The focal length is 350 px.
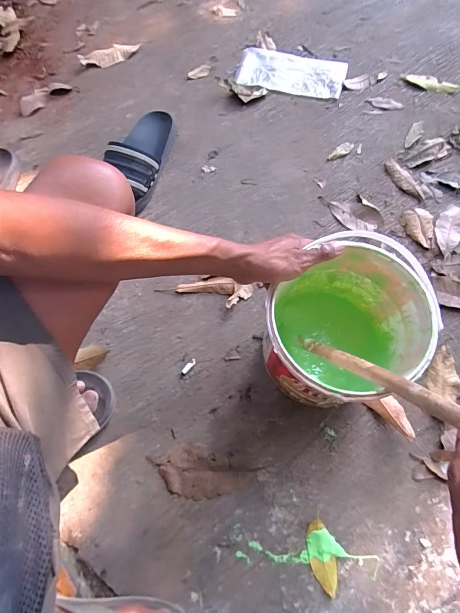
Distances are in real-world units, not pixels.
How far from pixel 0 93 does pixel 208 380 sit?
82.9 centimetres

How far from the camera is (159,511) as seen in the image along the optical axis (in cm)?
49.4

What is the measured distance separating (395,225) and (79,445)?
0.62 metres

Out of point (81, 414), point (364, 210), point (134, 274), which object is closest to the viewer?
point (134, 274)

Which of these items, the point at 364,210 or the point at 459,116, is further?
the point at 459,116

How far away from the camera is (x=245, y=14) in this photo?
2.967 feet

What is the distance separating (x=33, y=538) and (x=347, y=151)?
77.4cm

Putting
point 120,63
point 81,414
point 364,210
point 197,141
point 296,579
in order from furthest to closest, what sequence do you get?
point 120,63 > point 197,141 > point 364,210 > point 296,579 > point 81,414

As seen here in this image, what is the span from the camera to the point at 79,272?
0.30 metres

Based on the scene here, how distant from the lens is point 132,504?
1.638ft

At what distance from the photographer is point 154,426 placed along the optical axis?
0.54m

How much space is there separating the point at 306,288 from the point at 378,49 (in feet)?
2.26

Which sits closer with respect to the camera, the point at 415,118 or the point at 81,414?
the point at 81,414

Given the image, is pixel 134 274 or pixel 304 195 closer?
pixel 134 274

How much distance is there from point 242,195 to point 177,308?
26.2 centimetres

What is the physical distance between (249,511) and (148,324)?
0.32 metres

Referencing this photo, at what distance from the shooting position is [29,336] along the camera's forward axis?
12.66 inches

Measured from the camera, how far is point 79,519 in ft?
1.61

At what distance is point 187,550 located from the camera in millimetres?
476

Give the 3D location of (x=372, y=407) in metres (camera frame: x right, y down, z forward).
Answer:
(0.216, 0.153, 0.532)

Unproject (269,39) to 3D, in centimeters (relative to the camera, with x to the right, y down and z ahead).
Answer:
(9.4, -64.3, 84.7)

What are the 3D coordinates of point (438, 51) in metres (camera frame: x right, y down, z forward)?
(0.491, -0.602, 0.830)

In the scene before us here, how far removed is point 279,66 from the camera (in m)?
0.82
